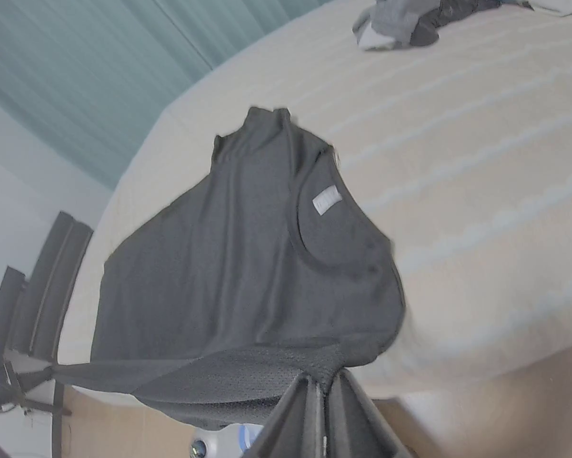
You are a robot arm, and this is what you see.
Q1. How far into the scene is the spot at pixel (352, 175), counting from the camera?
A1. ~28.1 centimeters

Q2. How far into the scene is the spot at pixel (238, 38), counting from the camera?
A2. ~132.0 centimeters

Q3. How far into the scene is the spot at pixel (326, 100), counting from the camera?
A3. ~40.1 centimeters

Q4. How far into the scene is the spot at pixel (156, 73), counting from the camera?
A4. ~145.9 centimeters

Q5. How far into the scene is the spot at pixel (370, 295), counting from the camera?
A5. ~18.8 centimeters

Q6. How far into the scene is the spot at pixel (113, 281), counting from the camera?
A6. ~50.8 centimeters

